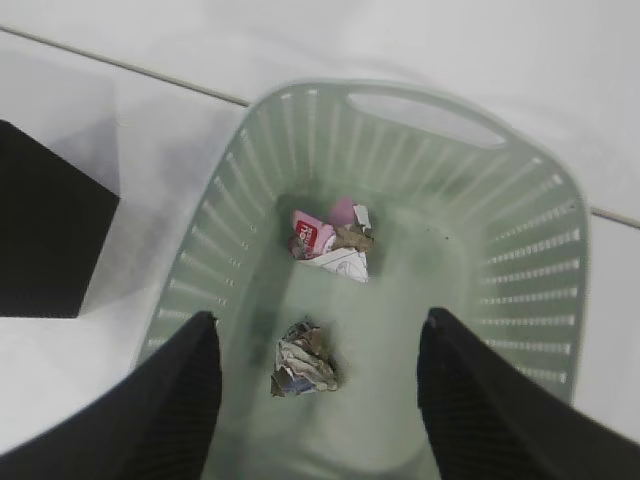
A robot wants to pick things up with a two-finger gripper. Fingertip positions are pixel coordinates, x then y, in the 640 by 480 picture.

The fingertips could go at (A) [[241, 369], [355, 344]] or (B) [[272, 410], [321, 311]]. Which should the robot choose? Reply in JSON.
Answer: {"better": "B", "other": "slips"}

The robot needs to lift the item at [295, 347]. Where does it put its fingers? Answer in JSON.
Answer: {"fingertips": [[291, 420], [306, 298]]}

